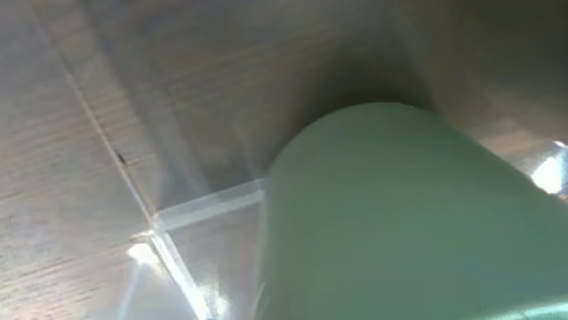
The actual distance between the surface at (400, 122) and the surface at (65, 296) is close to 120 millimetres.
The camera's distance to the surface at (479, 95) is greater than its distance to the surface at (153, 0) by 20 millimetres.
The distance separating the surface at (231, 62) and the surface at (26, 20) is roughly 51 millimetres.
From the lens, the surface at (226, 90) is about 140 millimetres away.
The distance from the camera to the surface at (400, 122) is 136 millimetres.
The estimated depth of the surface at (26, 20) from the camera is 126 millimetres.
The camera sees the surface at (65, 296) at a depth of 170 millimetres.
